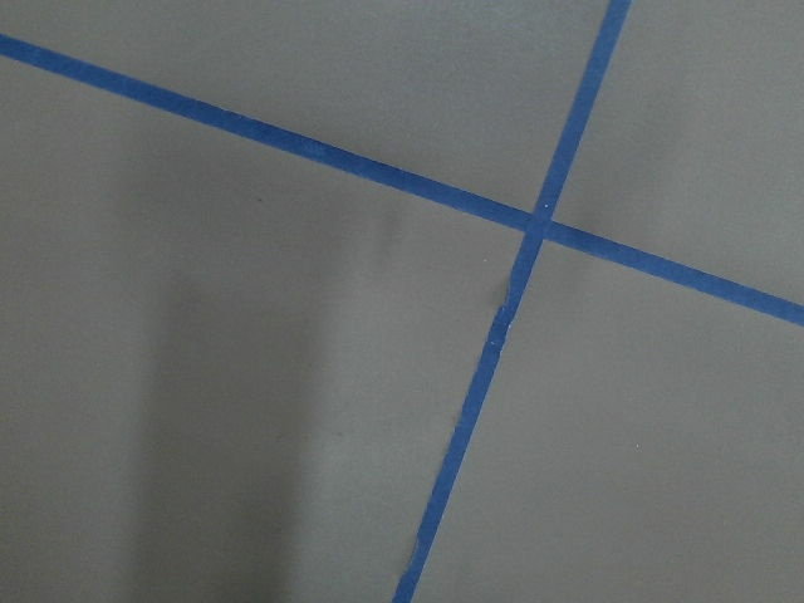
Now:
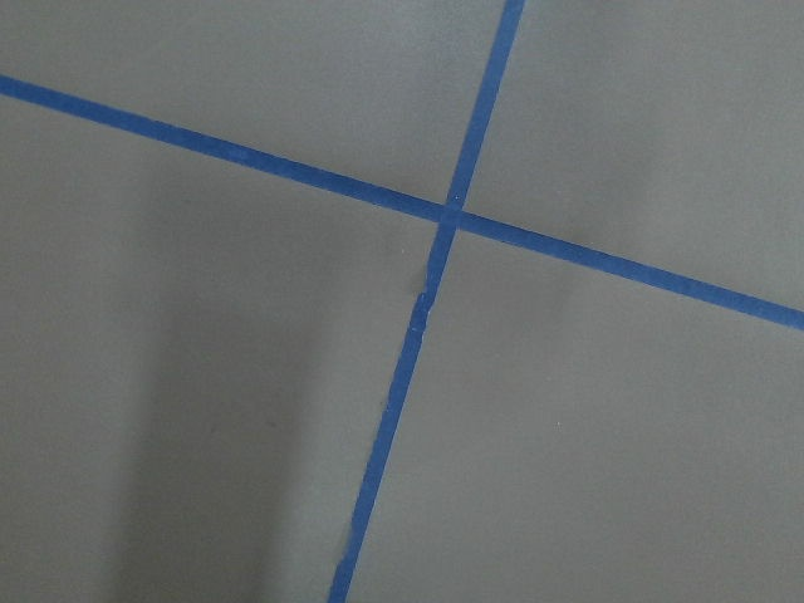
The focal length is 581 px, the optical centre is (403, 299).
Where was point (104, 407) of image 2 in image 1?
[167, 411]
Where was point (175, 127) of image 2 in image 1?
[247, 118]
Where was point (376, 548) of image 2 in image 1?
[441, 562]
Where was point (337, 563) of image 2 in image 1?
[400, 575]
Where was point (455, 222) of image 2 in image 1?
[543, 233]
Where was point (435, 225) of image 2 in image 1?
[521, 234]
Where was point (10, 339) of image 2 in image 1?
[70, 337]
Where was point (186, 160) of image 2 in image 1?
[258, 154]
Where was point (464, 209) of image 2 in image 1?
[553, 218]
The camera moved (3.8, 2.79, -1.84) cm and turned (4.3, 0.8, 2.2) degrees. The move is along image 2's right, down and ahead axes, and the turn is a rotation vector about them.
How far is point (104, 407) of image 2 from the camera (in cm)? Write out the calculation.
Same point in image 1: (167, 411)
Lens distortion: small
With the camera's turn undone = (167, 411) rotated by (-4.3, -0.8, -2.2) degrees = (159, 467)
Shift in y = 467 - 407 = 60 px
Pixels from centre = 467 - 299 = 168 px
Depth = (focal length · move down - pixels from centre · move ahead) / shift = (581 · 2.79 - 168 · (-1.84)) / 60 = (1620.99 - (-309.12)) / 60 = 1930.11 / 60 = 32.2 cm
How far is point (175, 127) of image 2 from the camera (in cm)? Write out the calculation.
Same point in image 1: (247, 118)
Lens distortion: small
With the camera's turn undone = (247, 118) rotated by (-4.3, -0.8, -2.2) degrees = (236, 170)
Shift in x = 236 - 175 = 61 px
Pixels from centre = 236 - 403 = -167 px
Depth = (focal length · move right - pixels from centre · move ahead) / shift = (581 · 3.8 - (-167) · (-1.84)) / 61 = (2207.8 - 307.28) / 61 = 1900.52 / 61 = 31.2 cm
